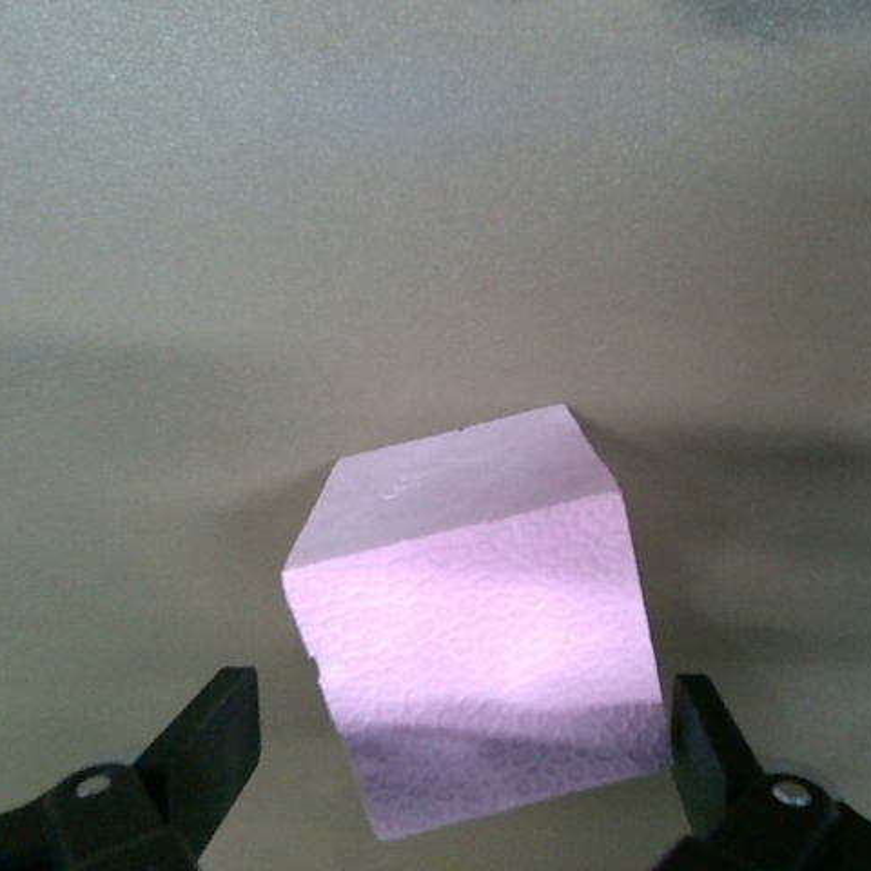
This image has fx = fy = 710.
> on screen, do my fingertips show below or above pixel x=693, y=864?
Above.
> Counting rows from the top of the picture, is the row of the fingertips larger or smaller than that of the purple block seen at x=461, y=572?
Larger.
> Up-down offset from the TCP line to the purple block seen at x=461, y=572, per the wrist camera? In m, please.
Up: 0.045 m.
